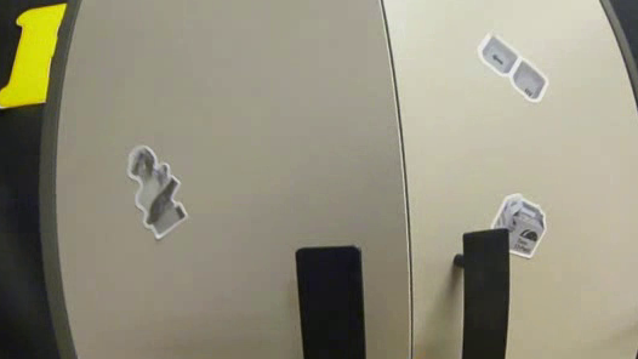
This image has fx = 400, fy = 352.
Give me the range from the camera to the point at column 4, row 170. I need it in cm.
66.4cm or so.
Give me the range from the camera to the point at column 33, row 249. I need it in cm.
66.1cm or so.
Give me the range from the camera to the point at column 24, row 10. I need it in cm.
71.6cm or so.
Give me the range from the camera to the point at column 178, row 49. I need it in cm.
23.6cm or so.
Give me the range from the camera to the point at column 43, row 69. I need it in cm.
71.5cm or so.
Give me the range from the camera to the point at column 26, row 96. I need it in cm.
69.7cm or so.
